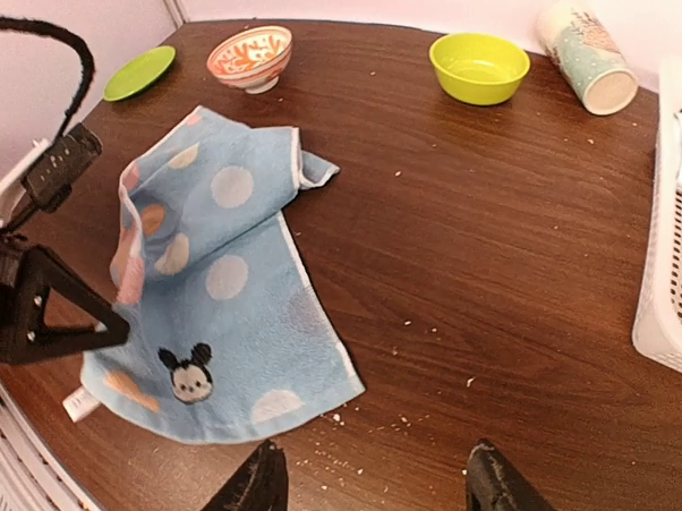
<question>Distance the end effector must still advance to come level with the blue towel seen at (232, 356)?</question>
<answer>The axial distance from the jaws to the blue towel seen at (232, 356) is 17.6 centimeters.</answer>
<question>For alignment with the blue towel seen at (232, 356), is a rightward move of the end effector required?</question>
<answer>No</answer>
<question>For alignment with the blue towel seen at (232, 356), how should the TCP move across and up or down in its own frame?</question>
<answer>The in-plane displacement from the gripper axis to the blue towel seen at (232, 356) amounts to 11.4 centimeters to the left and 10.9 centimeters down.</answer>
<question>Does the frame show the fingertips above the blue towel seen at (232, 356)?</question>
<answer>No.</answer>
